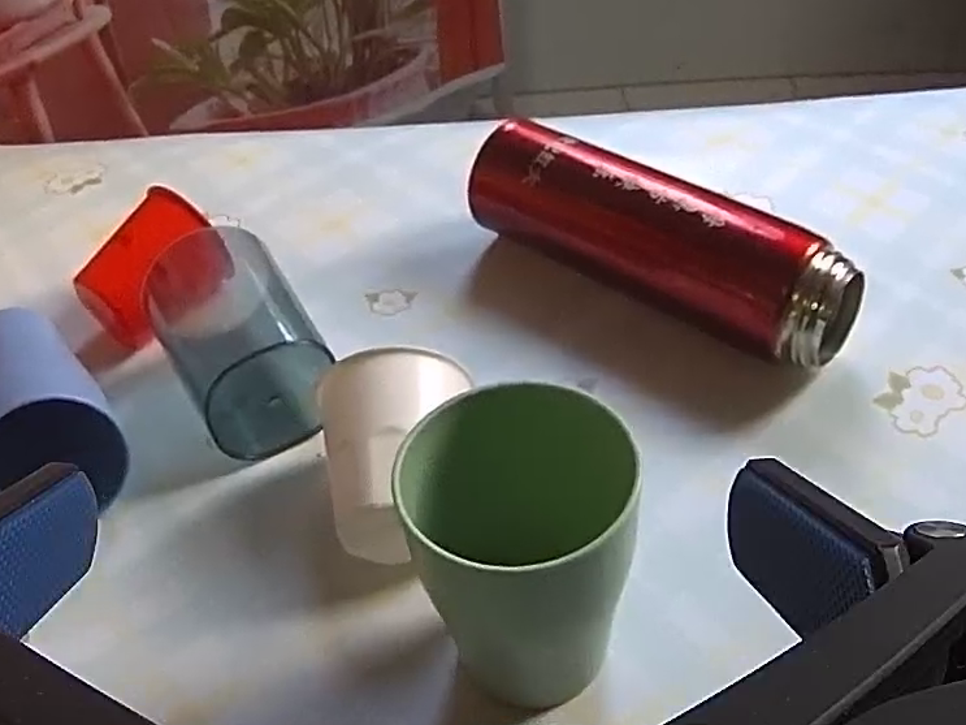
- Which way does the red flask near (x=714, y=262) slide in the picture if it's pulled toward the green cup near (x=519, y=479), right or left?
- left
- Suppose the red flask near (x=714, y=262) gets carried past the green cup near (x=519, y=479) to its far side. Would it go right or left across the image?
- left
